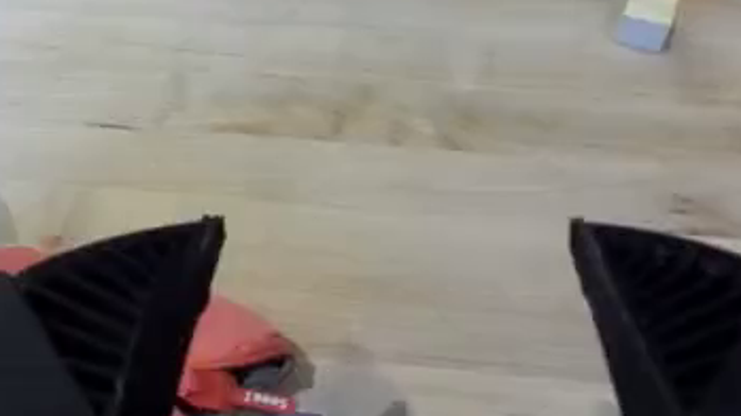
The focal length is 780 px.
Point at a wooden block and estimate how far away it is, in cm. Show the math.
Pixel: (650, 3)
Opposite edges: (624, 10), (672, 26)
Apparent size = √((672 - 624)² + (26 - 10)²) = 51 px
Actual size ≈ 3.2 cm
Distance = focal length × actual size / apparent size = 780 × 3.2 / 51 = 48.9 cm
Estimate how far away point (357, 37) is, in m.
0.539
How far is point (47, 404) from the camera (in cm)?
11.4
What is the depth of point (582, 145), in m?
0.490
